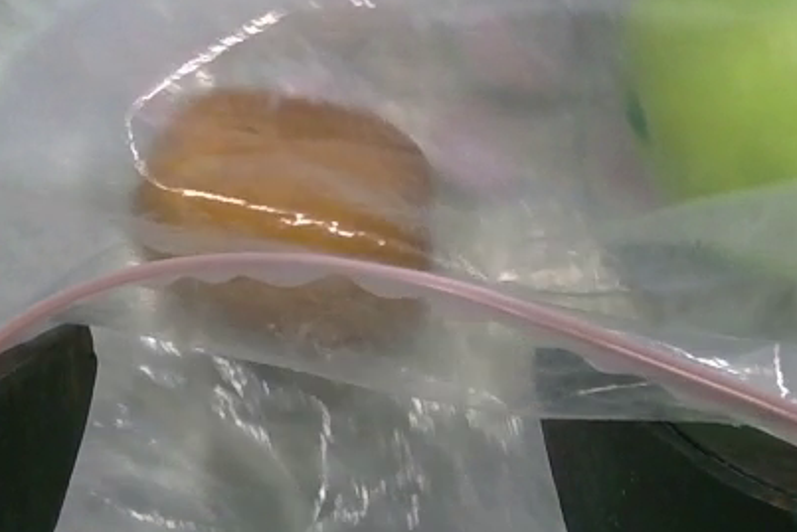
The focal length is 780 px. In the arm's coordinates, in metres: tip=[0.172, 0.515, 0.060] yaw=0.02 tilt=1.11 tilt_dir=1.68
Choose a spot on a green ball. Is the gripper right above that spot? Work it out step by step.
Green ball: at (790, 40)
Going straight down, the gripper lands at: (346, 363)
Gap right in the picture ≈ 0.108 m
Gap up in the picture ≈ 0.075 m
Picture right, in the arm's axes = (cos(yaw), sin(yaw)) = (cos(0.02), sin(0.02)) = (1.000, 0.020)
Picture up, in the arm's axes = (-sin(yaw), cos(yaw)) = (-0.020, 1.000)
Move = gap right * picture right + gap up * picture up = 0.108 * (1.000, 0.020) + 0.075 * (-0.020, 1.000) = (0.106, 0.077) m
Goal = tip + move = (0.172, 0.515) + (0.106, 0.077) = (0.278, 0.592) m
Length of the move = sqrt(0.106^2 + 0.077^2) = 0.131 m
Lined up (within 0.02 m)? 0.131 >= 0.02, so no
